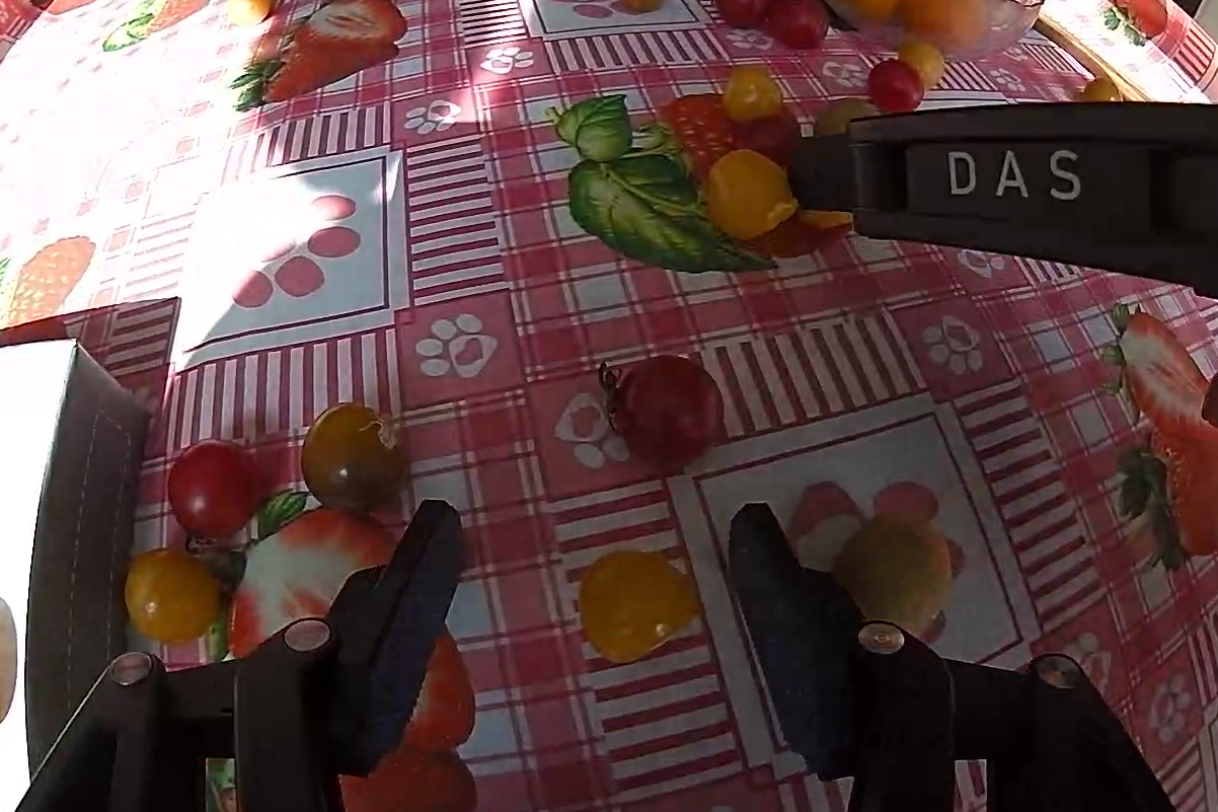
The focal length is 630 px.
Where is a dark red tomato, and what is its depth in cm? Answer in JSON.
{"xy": [671, 408], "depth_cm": 12.1}
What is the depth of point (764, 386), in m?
0.144
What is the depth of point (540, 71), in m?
0.209
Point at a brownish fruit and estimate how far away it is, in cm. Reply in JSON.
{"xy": [894, 571], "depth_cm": 10.2}
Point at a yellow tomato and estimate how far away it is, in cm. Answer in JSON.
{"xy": [635, 601], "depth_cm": 10.4}
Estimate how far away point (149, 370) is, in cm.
14.6
